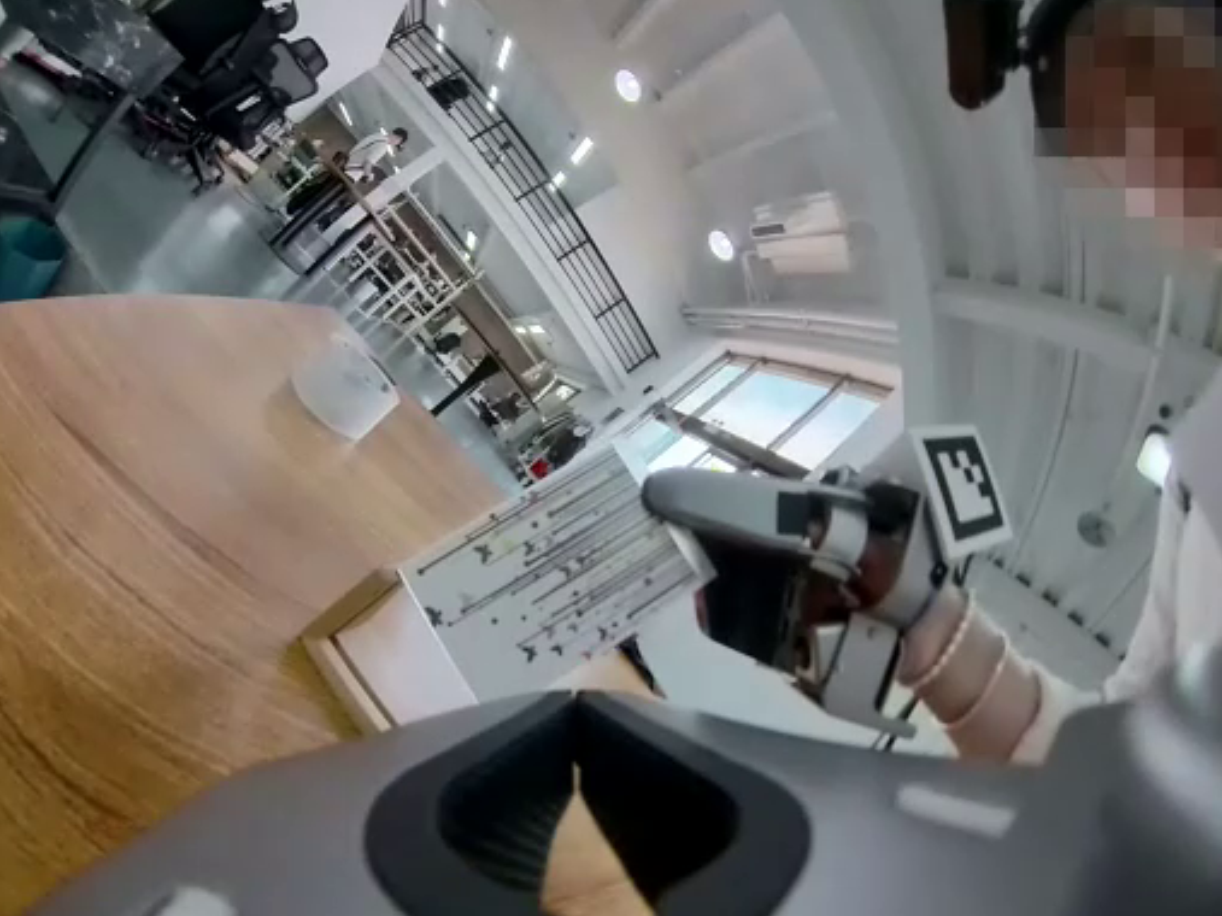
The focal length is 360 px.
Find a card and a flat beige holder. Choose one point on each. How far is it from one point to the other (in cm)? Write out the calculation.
Card: at (557, 558), depth ≈ 17.8 cm
Flat beige holder: at (372, 659), depth ≈ 16.0 cm
Difference in the image plane ≈ 10.4 cm
Depth difference = 17.8 - 16.0 = 1.8 cm
Total distance = √(difference in the image plane² + depth difference²) = √(10.4² + 1.8²) = 10.6 cm
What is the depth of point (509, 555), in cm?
17.7
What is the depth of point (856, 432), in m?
2.99
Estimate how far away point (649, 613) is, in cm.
17.5
